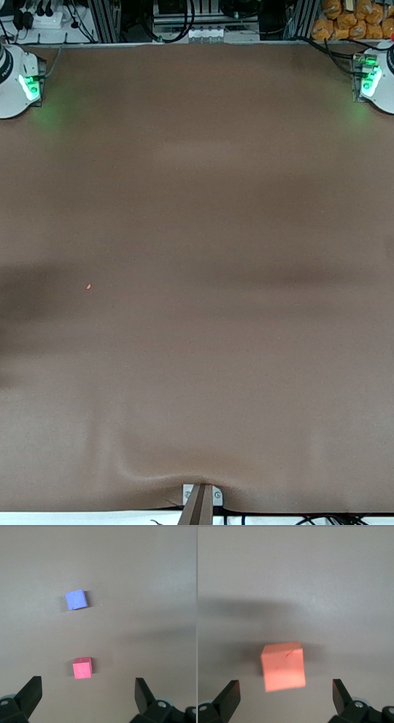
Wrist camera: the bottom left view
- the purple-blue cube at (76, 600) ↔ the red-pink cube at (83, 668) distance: 0.247 metres
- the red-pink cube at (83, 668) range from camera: 0.574 metres
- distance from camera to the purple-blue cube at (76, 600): 0.546 metres
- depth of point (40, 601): 0.603 metres
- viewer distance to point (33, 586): 0.597 metres
